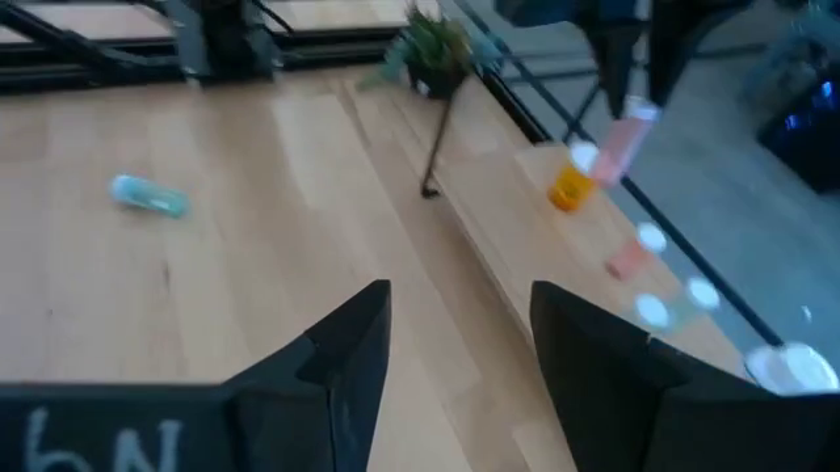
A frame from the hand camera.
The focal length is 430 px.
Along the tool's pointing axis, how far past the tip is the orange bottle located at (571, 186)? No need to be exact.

~35 cm

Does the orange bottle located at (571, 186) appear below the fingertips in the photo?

no

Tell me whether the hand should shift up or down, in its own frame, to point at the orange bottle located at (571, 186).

down

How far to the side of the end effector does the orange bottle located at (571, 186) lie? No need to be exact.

15 cm to the right

